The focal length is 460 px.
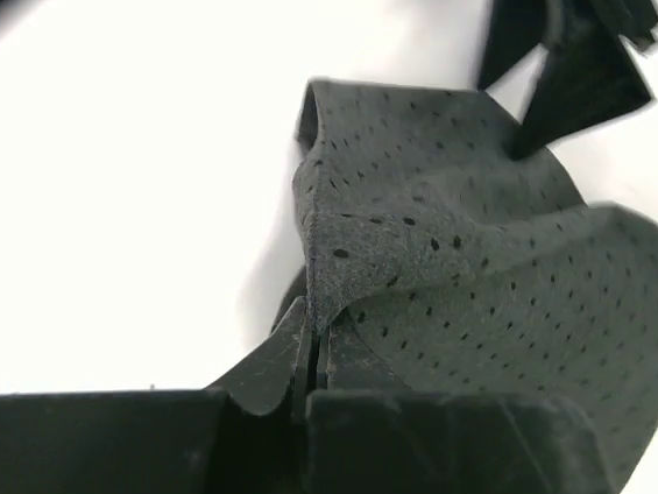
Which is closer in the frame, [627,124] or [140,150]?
[140,150]

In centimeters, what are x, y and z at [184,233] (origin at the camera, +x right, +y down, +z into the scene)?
(-10.3, -0.9, 32.8)

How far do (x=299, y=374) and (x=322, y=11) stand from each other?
1.176ft

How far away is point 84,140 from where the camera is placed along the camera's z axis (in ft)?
1.085

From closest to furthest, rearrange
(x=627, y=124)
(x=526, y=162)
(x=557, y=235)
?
(x=557, y=235) → (x=526, y=162) → (x=627, y=124)

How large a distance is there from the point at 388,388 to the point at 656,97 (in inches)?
18.27

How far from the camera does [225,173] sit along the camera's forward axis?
1.114 feet

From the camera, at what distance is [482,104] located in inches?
12.12

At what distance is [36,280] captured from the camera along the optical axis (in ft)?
1.018

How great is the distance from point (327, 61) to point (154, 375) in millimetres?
269

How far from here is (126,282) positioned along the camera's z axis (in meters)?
0.317

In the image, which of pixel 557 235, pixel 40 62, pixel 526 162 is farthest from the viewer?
pixel 40 62

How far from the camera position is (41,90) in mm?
333

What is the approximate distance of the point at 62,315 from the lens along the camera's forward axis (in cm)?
30.8

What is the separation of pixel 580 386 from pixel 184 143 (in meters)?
0.305

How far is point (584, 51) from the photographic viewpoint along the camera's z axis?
23.1cm

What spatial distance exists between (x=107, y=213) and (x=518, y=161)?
0.283m

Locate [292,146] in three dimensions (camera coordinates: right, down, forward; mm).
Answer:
(-27, -76, 349)

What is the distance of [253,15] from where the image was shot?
1.194 ft

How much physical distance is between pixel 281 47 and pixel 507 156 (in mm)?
195

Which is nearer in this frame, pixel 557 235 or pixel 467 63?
pixel 557 235

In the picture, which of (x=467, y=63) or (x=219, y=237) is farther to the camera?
(x=467, y=63)

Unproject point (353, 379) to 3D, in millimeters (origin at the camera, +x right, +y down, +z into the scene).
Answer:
(4, 24, 81)
